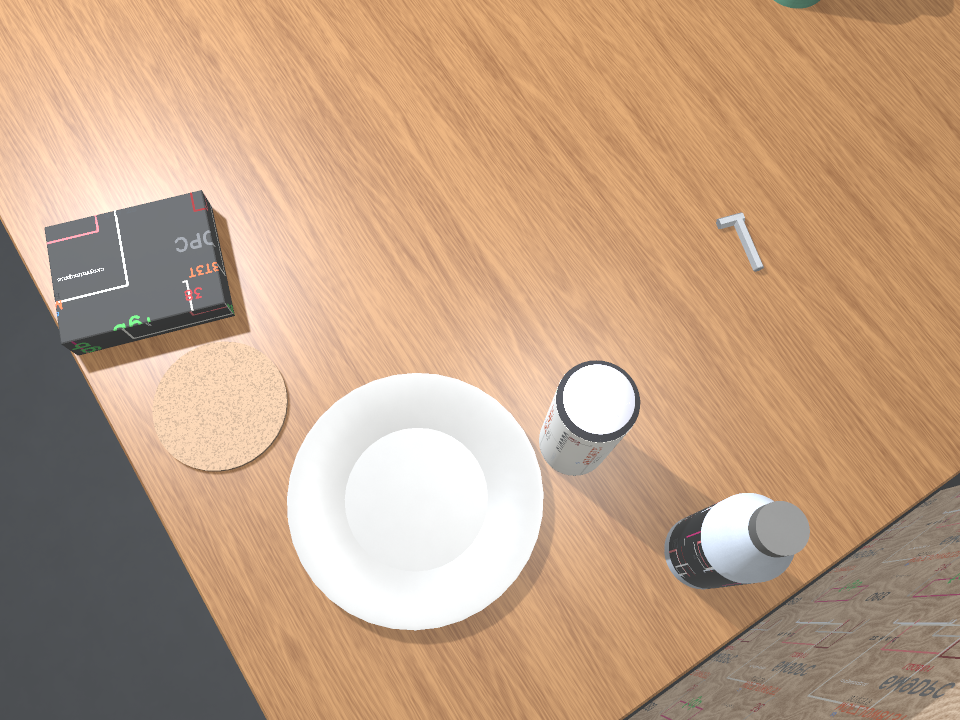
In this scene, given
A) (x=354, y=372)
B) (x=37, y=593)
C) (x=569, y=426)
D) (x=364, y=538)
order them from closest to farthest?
(x=569, y=426)
(x=364, y=538)
(x=354, y=372)
(x=37, y=593)

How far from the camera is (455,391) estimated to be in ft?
2.11

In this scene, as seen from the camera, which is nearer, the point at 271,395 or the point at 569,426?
the point at 569,426

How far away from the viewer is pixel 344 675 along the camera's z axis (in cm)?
59.3

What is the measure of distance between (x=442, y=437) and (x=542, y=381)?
91 mm

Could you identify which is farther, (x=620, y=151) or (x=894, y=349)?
(x=620, y=151)

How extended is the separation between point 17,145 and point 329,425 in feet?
1.24

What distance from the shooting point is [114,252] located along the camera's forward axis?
654mm

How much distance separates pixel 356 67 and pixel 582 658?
1.742ft

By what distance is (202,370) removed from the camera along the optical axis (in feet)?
2.15

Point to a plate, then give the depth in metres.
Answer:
(415, 501), 0.627 metres

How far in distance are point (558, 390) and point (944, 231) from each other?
411mm

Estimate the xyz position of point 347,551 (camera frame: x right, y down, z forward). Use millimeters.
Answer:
(-97, 140, 611)

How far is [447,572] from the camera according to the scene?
0.61 m

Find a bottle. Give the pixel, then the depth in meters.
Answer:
(736, 542), 0.487 meters

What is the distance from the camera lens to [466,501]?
62.7 cm

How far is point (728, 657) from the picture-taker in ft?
4.67

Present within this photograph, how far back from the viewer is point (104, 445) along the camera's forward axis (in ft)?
5.22

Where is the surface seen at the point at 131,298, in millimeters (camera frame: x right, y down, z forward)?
(-269, -47, 643)
